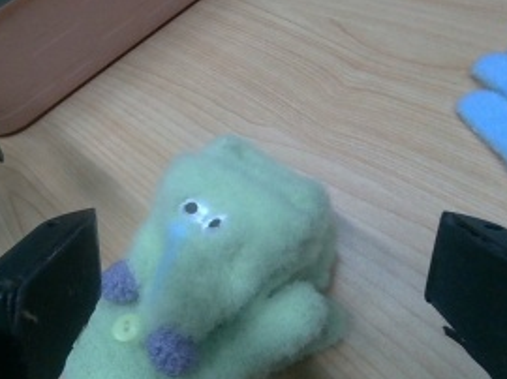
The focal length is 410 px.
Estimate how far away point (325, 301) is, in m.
0.158
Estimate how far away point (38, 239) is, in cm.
7.9
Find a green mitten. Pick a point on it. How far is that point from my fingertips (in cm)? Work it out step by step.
Where the fingertips would meet: pixel (255, 237), depth ≈ 11.2 cm
Green mitten: pixel (213, 312), depth ≈ 13.5 cm
Forward = object depth − fingertip depth = 13.5 − 11.2 = 2.3 cm
Right of the fingertips ≈ -1.2 cm
Down from the fingertips ≈ 2.6 cm
Straight-line distance = √(forward² + right² + down²) = √(2.3² + (-1.2)² + 2.6²) = 3.7 cm
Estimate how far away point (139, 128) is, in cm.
25.7
